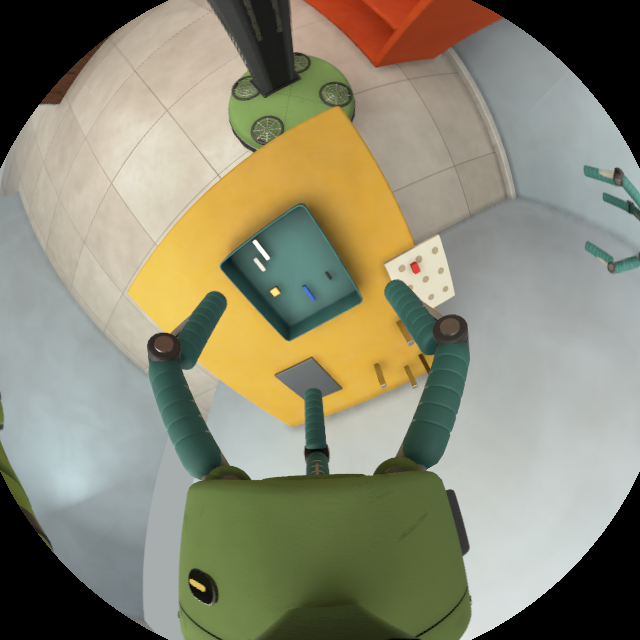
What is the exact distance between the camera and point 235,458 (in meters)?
0.738

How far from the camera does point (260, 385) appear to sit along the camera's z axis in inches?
22.45

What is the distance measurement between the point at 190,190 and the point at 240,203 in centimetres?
96.4

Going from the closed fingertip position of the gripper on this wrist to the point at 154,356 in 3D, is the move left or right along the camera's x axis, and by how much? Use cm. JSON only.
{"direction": "left", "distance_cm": 5.1}

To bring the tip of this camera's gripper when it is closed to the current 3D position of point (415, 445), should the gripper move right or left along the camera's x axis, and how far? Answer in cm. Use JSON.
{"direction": "right", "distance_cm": 3.4}

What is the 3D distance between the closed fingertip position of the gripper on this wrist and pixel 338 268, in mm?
280

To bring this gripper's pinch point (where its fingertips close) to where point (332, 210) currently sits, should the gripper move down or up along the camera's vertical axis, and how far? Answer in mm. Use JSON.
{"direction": "up", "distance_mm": 193}

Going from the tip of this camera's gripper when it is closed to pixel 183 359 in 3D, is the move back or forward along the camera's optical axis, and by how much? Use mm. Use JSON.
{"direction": "back", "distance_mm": 59}

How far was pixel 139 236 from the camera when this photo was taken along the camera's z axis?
37.70 inches

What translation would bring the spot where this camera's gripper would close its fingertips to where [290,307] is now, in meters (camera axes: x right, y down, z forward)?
(-0.052, -0.034, 0.298)

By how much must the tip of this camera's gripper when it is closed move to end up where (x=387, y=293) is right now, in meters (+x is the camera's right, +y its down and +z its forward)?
(0.043, -0.023, -0.021)

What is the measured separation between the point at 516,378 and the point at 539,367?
85mm

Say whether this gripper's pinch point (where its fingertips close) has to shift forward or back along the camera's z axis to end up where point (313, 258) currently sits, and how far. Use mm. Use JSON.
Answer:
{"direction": "forward", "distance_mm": 242}

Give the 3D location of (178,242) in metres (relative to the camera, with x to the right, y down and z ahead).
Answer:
(-0.270, -0.148, 0.327)

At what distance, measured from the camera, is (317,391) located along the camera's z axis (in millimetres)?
156

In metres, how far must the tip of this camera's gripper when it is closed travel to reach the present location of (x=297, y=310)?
0.307

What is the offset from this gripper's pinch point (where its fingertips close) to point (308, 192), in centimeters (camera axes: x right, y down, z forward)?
(-1.1, -21.7, 17.6)

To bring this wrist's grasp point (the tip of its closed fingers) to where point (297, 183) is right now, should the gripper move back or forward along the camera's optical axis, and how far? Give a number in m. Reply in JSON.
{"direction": "forward", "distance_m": 0.166}

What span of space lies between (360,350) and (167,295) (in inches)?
18.63

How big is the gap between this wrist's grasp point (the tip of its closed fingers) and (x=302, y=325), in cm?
30.2
